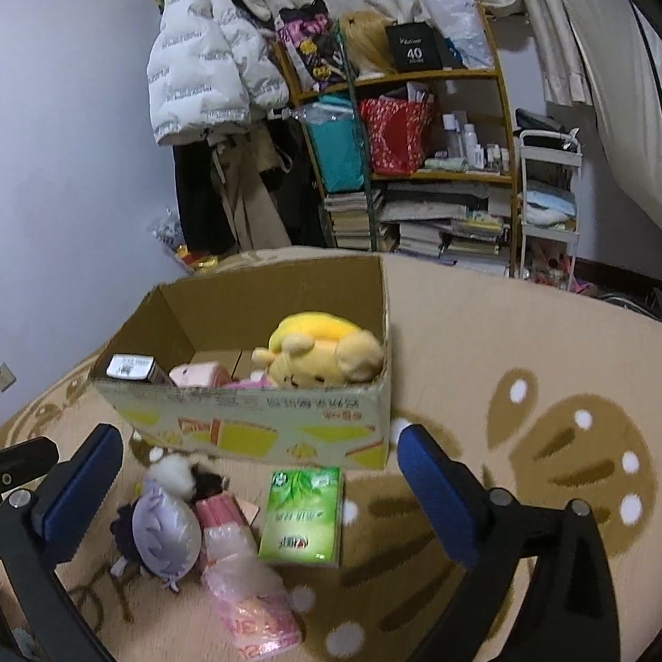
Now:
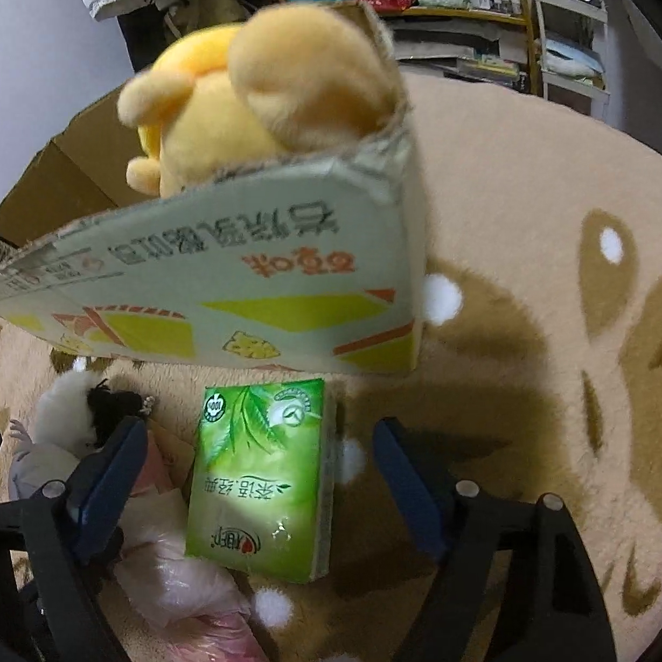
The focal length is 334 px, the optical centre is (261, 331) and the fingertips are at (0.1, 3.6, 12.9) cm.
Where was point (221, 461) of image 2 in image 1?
[285, 504]
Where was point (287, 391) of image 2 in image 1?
[321, 471]
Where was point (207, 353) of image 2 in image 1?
[273, 454]
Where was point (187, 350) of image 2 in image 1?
[262, 451]
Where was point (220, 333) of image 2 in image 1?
[291, 442]
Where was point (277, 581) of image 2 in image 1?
[307, 579]
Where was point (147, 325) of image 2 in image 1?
[245, 434]
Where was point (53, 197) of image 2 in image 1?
[154, 329]
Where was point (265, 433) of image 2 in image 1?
[310, 490]
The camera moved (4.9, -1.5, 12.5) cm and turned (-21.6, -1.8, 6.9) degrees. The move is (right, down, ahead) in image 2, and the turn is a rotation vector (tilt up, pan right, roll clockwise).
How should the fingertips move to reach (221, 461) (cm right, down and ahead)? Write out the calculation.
In image 1: (285, 504)
Lens distortion: too large to triangulate
Depth ~ 11.7 cm
Right of the camera ~ -1.5 cm
Down from the camera ~ 4.8 cm
Offset = (right, down, depth) - fingertips = (-1.5, 4.8, 11.7) - (0.1, 3.6, 12.9) = (-1.6, 1.2, -1.2) cm
Between the fingers? yes
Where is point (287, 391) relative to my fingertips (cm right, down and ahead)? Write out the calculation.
In image 1: (321, 471)
Lens distortion: too large to triangulate
Depth ~ 11.9 cm
Right of the camera = (x - centre x) * depth / focal length = (287 - 261) * 11.9 / 334 = 0.9 cm
Down from the camera = (y - centre y) * depth / focal length = (391 - 331) * 11.9 / 334 = 2.1 cm
Offset = (right, down, depth) - fingertips = (0.9, 2.1, 11.9) - (0.1, 3.6, 12.9) = (0.8, -1.5, -1.0) cm
Between the fingers? maybe
